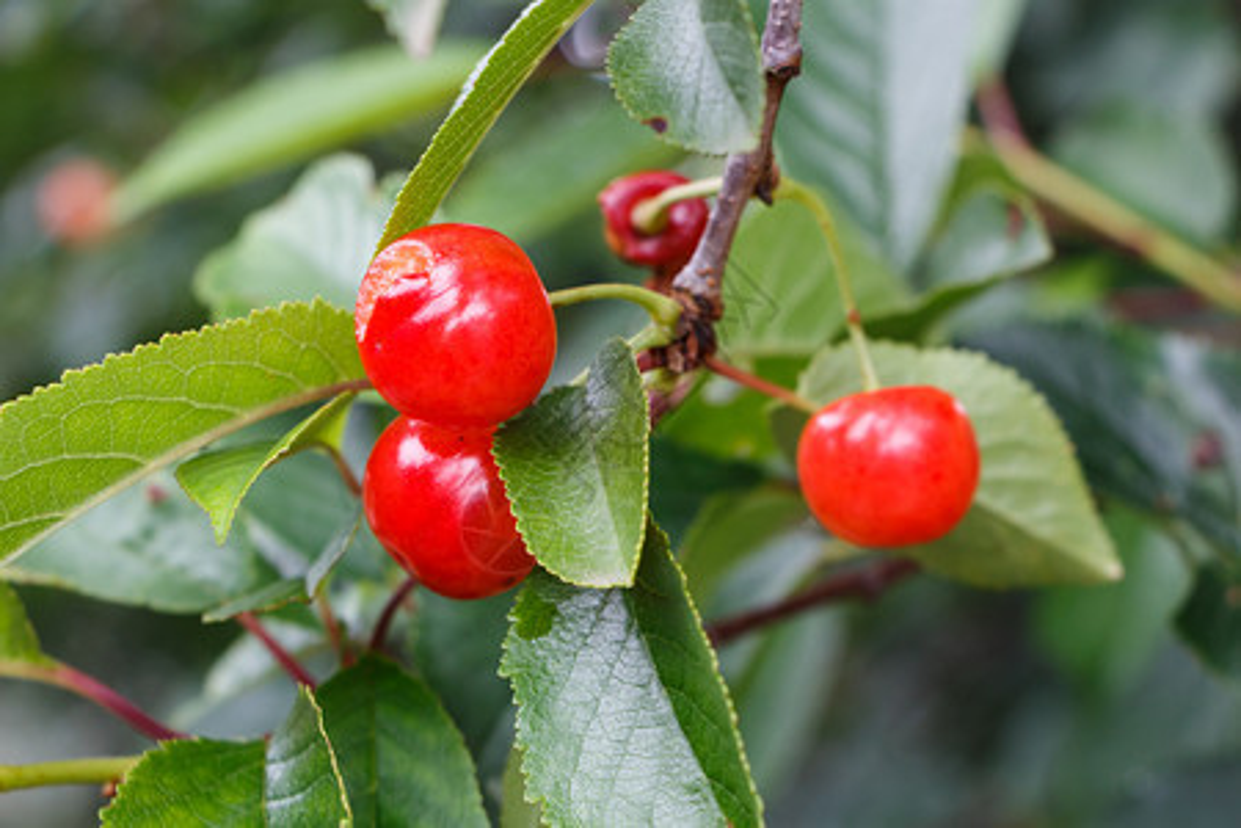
Lengthwise, the cherry cluster comes in at around 33 millimeters.
Comparing the red cherry seen at (x=456, y=327) with the cherry leaf underside seen at (x=1013, y=473), the object at greater depth is the cherry leaf underside.
The width across the red cherry seen at (x=456, y=327) works out to 18 millimeters.
In the depth comparison of the small twig seen at (x=817, y=597) and the cherry cluster, the closer one is the cherry cluster.
Side to side, the width of the cherry leaf underside seen at (x=1013, y=473) is about 23 millimeters.
Side to side, the width of the small twig seen at (x=817, y=597) is about 3 millimeters.
The real-world distance between the cherry leaf underside seen at (x=1013, y=473) and the small twig seen at (x=817, y=597) is approximately 50 millimeters.
